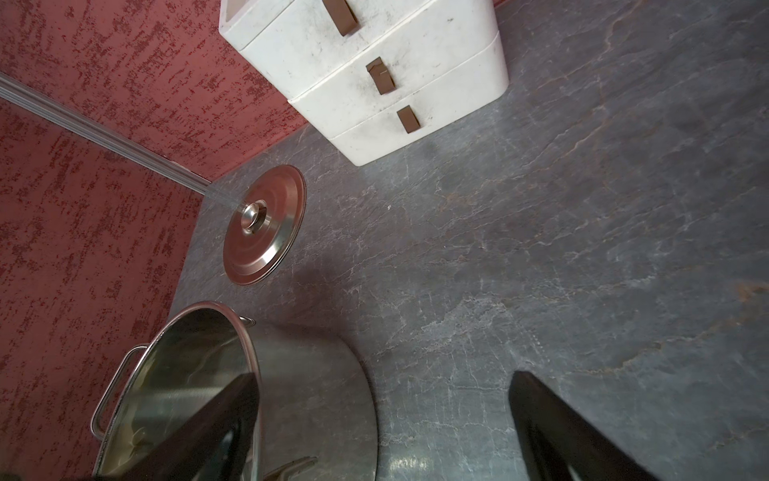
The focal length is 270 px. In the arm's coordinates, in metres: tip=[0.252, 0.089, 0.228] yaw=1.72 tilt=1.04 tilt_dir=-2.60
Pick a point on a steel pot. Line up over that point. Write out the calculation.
Steel pot: at (316, 421)
Going straight down, the gripper lands at: (503, 383)
Gap right in the picture ~ -0.139 m
Gap up in the picture ~ -0.030 m
Picture right, in the arm's axes = (cos(yaw), sin(yaw)) = (cos(1.72), sin(1.72)) = (-0.149, 0.989)
Picture up, in the arm's axes = (-sin(yaw), cos(yaw)) = (-0.989, -0.149)
Move = gap right * picture right + gap up * picture up = -0.139 * (-0.149, 0.989) + (-0.030) * (-0.989, -0.149) = (0.050, -0.133) m
Target = tip + move = (0.252, 0.089) + (0.050, -0.133) = (0.302, -0.044) m
Length of the move = sqrt(0.050**2 + (-0.133)**2) = 0.142 m
Lined up already (within 0.02 m)? 0.142 >= 0.02, so no
